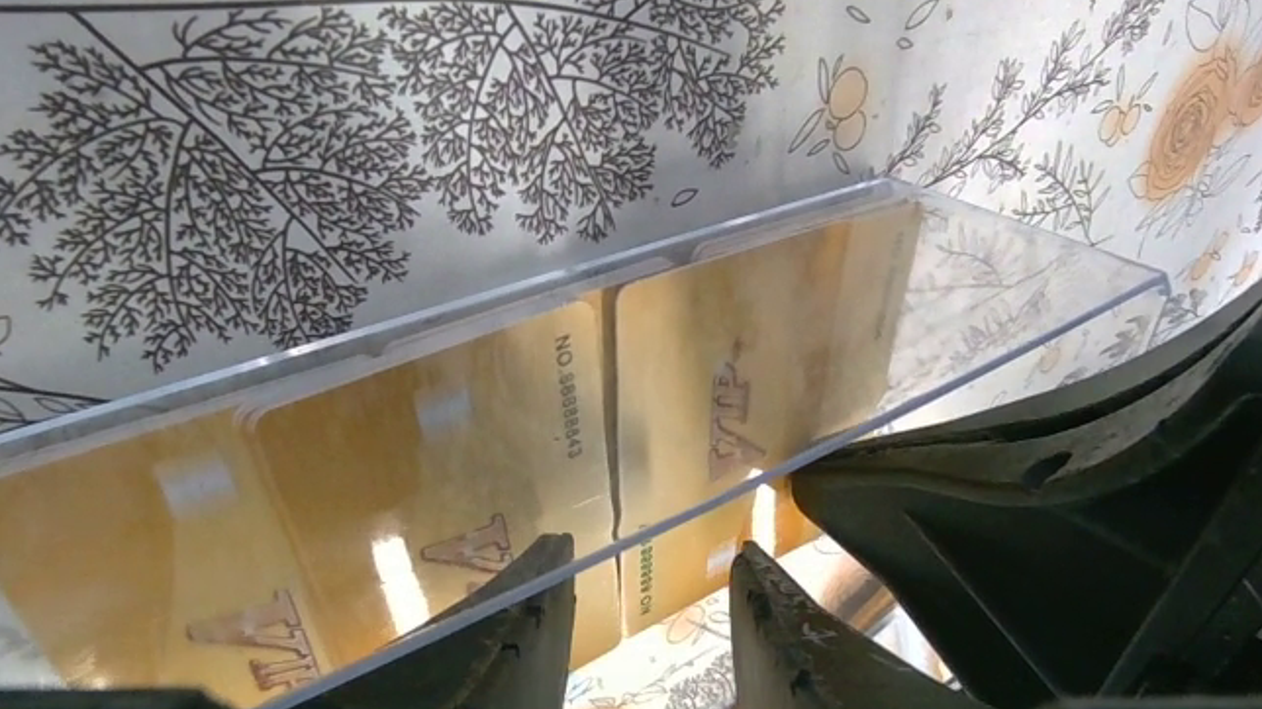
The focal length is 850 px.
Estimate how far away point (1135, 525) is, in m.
0.110
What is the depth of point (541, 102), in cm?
12.7
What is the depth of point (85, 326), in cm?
10.6
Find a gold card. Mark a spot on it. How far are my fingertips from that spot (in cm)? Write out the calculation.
Where the fingertips would meet: at (646, 556), depth: about 14.9 cm
Gold card: at (432, 461), depth: about 13.5 cm
Ahead = object depth - fingertip depth = 13.5 - 14.9 = -1.4 cm
Right of the fingertips: about -3.4 cm
Down from the fingertips: about -1.7 cm
Total distance = sqrt(ahead^2 + right^2 + down^2) = sqrt((-1.4)^2 + (-3.4)^2 + (-1.7)^2) = 4.1 cm
